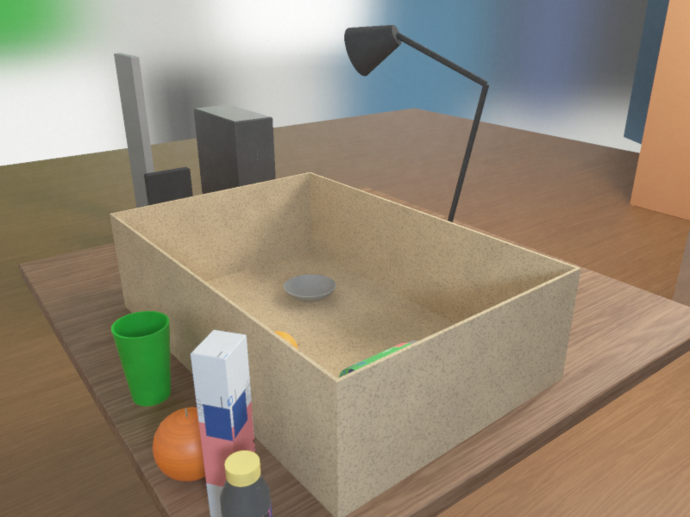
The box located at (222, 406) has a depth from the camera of 55.8 centimeters.
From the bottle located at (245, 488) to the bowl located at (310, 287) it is 59.7 centimeters.
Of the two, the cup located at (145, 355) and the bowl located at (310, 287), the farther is the bowl.
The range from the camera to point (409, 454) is 66.3 centimeters.
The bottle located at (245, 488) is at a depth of 51.9 centimeters.
